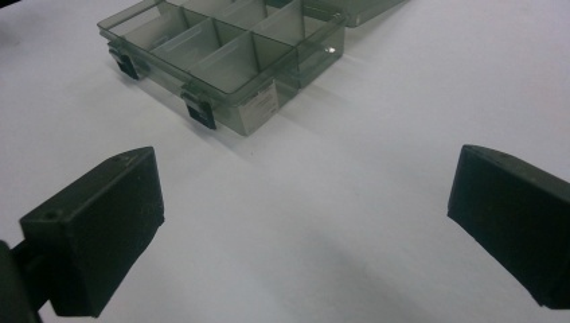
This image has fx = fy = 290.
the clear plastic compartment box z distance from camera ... 233 mm
